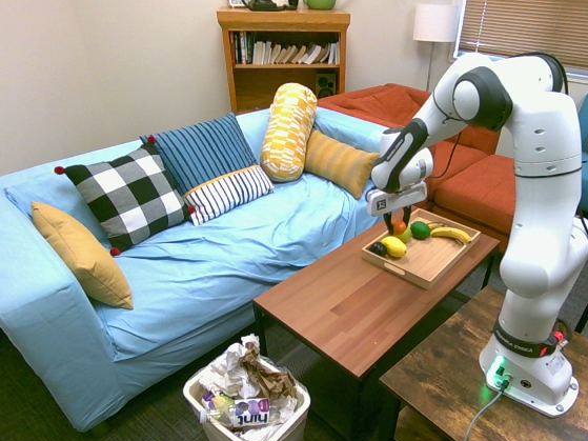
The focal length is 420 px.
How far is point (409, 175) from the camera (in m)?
1.126
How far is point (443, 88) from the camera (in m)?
0.904
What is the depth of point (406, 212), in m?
1.365
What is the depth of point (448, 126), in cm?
94.5
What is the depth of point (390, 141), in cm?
118.2
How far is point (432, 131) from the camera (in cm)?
96.1
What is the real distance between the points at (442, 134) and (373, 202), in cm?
36.7
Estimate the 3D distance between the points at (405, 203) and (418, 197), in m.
0.046
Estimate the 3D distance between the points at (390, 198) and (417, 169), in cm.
18.6
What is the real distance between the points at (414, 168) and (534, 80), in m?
0.409
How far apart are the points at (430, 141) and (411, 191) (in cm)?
34.1
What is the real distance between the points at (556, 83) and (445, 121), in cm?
23.0
